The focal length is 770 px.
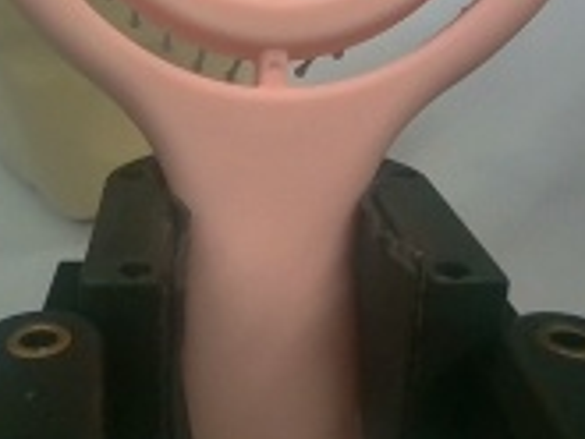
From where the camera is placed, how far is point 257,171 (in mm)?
76

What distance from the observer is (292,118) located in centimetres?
7.5

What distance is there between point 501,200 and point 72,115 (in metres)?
0.138

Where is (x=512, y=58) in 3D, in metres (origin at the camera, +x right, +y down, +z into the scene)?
(0.081, -0.060, 0.299)

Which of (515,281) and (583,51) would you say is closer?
(515,281)

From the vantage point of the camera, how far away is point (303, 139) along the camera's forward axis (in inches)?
2.98

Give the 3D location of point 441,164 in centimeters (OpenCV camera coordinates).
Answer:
(4.9, -1.9, 26.7)

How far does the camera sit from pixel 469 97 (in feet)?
0.939

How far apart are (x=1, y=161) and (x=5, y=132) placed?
37 mm

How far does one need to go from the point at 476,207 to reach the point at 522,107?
0.049 metres

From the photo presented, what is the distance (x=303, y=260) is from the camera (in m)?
0.077

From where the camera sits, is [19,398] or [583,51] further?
[583,51]

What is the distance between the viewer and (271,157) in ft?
0.248

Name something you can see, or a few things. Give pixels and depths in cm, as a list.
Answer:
- handle [271,302]: 7.7 cm

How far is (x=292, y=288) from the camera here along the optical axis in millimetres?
77

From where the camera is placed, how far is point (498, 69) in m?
0.295

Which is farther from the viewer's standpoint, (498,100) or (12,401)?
(498,100)

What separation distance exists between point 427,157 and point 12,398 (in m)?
0.223
